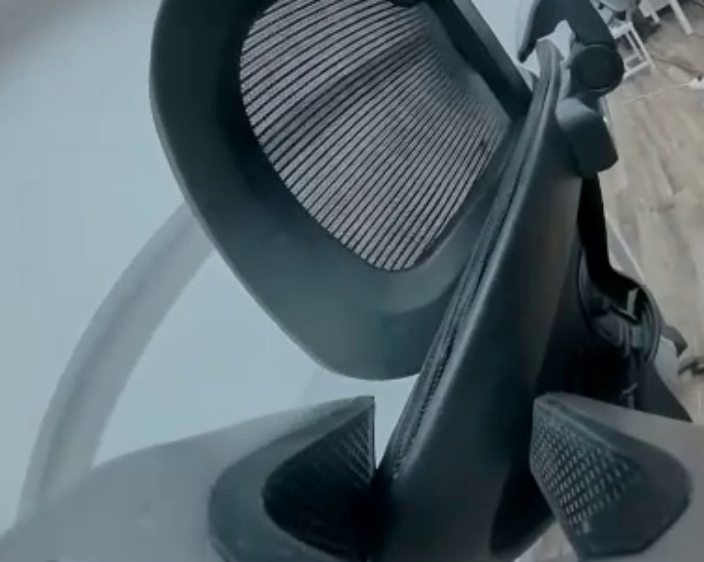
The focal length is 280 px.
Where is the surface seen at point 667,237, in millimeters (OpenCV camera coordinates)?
(1234, -162, 653)

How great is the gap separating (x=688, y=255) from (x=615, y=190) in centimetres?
62.2

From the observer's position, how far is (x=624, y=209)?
35.71 inches

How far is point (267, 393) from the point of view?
101.8 centimetres

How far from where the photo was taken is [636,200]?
85.6cm

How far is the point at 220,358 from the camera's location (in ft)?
3.219

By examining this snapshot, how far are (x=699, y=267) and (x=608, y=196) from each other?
0.701 m

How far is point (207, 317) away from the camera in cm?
98.9

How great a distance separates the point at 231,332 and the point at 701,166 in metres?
2.072

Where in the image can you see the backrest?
(369, 121)

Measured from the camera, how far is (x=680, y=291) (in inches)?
21.63

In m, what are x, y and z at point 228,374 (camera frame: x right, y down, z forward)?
(-0.434, 0.318, 0.981)

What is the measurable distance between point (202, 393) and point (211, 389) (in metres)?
0.033

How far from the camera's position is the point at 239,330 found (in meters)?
1.026

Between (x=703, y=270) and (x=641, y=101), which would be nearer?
(x=703, y=270)

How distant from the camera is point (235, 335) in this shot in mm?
1016
